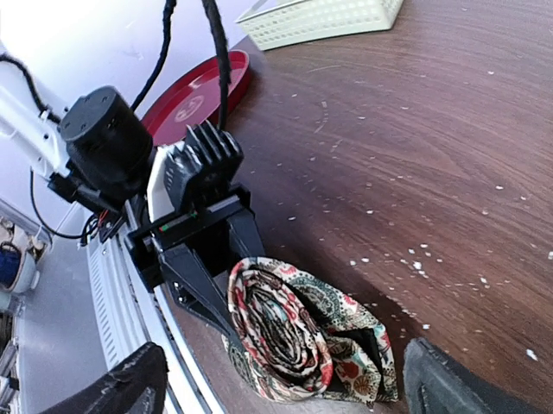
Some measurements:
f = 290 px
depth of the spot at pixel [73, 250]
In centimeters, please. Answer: ~49.3 centimeters.
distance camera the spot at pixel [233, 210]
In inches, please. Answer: ~8.2 inches.
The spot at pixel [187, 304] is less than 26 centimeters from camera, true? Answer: Yes.
